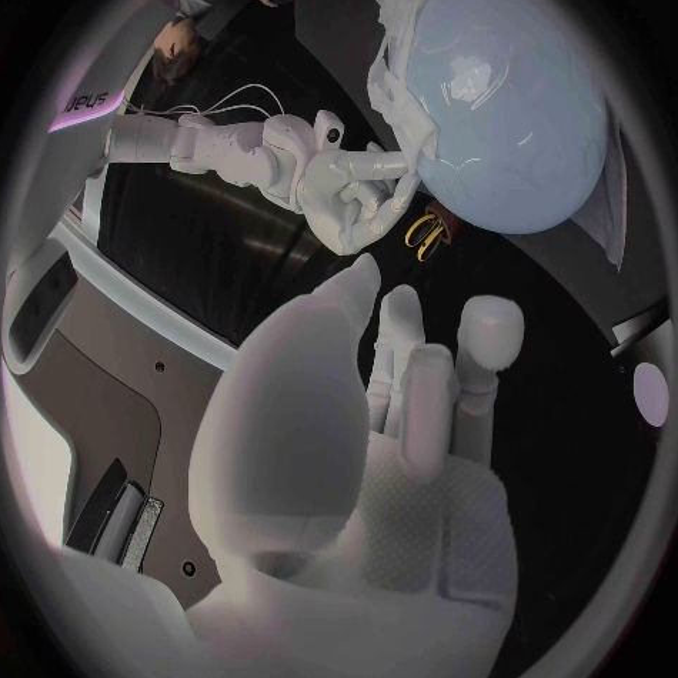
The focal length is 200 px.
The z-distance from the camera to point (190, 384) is 115.9 centimetres.
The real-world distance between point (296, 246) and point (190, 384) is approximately 109.9 centimetres.
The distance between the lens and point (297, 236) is 116.3 centimetres.
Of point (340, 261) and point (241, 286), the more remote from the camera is point (241, 286).
